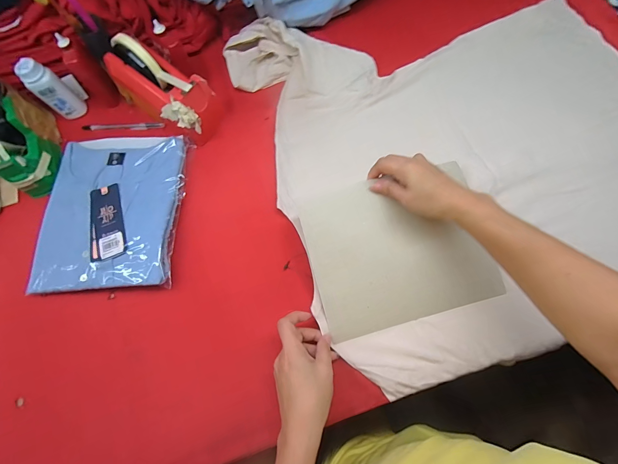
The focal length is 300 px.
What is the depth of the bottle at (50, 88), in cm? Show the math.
Opposite edges: (17, 61), (83, 116)
Real span ≈ 14.3 cm
Apparent span = √((83 − 17)² + (116 − 61)²) = 86 px
Distance = focal length × real span ÷ apparent span = 300 × 14.3 ÷ 86 = 49.9 cm
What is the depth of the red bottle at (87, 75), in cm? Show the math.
Opposite edges: (57, 33), (115, 106)
Real span ≈ 15.8 cm
Apparent span = √((115 − 57)² + (106 − 33)²) = 93 px
Distance = focal length × real span ÷ apparent span = 300 × 15.8 ÷ 93 = 51.0 cm
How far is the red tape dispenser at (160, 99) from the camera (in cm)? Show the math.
Opposite edges: (103, 57), (219, 123)
Real span ≈ 21.5 cm
Apparent span = √((219 − 103)² + (123 − 57)²) = 133 px
Distance = focal length × real span ÷ apparent span = 300 × 21.5 ÷ 133 = 48.5 cm
